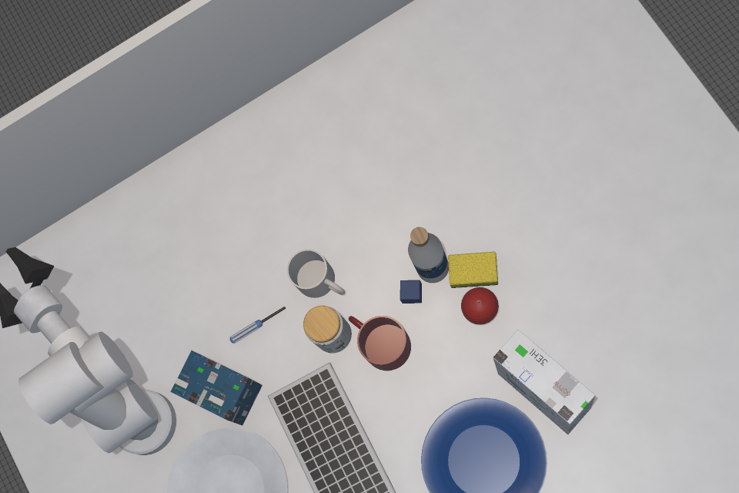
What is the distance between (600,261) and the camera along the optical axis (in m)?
2.032

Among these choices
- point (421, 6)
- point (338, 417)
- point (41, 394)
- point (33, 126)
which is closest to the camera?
point (41, 394)

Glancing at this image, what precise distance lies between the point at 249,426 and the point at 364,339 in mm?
267

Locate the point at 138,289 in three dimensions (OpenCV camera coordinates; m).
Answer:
(-0.445, 0.082, 2.156)

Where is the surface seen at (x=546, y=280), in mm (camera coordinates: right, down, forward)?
(321, 62, 2038)

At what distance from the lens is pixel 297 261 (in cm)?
207.3

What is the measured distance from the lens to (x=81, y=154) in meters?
2.045

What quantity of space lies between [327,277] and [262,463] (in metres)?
0.355

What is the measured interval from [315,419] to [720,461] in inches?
27.92

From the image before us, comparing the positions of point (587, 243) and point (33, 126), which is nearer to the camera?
point (33, 126)

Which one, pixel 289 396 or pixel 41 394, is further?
pixel 289 396

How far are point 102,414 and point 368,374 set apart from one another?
0.482 metres

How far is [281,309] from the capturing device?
6.862 ft

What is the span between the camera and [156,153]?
7.199 ft

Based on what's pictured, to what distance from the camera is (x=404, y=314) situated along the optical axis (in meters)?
2.063

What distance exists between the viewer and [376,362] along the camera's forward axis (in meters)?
2.045

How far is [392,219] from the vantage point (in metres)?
2.112
